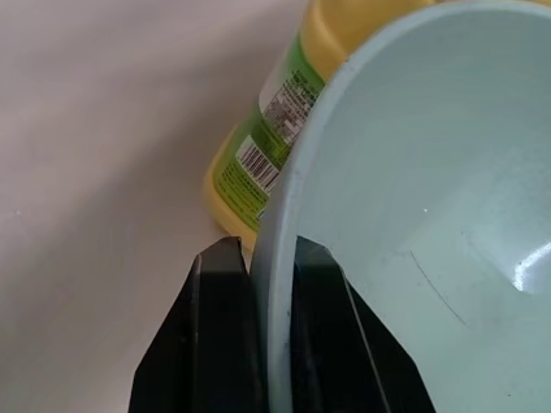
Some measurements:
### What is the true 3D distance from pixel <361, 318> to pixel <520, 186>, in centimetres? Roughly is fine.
10 cm

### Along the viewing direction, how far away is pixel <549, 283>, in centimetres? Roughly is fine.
15 cm

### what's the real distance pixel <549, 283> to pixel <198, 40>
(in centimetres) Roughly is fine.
22 cm

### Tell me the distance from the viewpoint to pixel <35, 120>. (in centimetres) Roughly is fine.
24 cm

